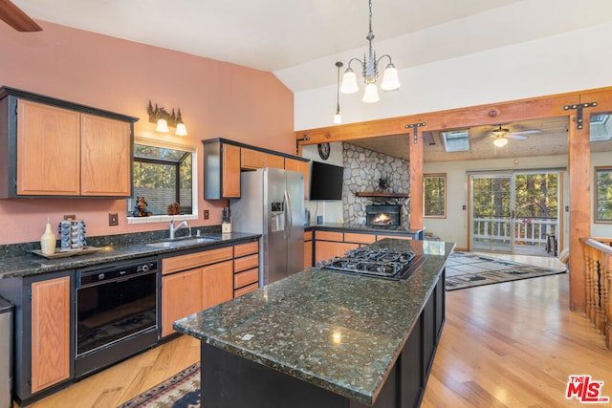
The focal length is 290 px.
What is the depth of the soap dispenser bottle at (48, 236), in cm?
218.4
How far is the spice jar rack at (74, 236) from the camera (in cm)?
235.2
